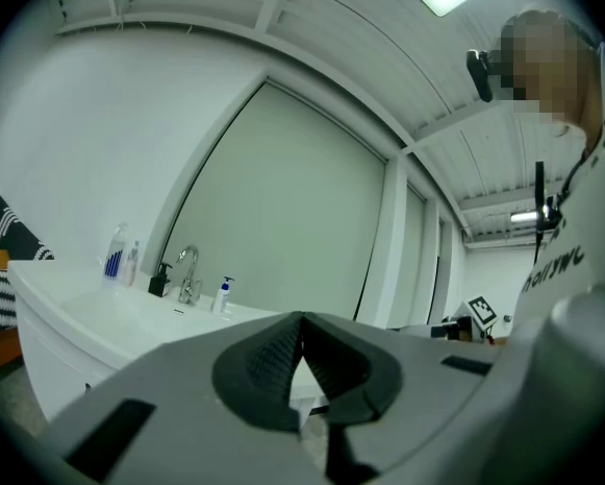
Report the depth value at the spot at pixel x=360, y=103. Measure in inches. 48.0 in
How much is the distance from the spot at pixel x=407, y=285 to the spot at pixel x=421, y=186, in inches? 52.2 in
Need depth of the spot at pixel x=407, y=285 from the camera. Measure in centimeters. 164.6 cm
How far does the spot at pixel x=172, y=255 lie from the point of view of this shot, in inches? 29.3 in
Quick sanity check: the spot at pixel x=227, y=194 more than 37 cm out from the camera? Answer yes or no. yes
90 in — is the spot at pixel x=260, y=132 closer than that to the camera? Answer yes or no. yes
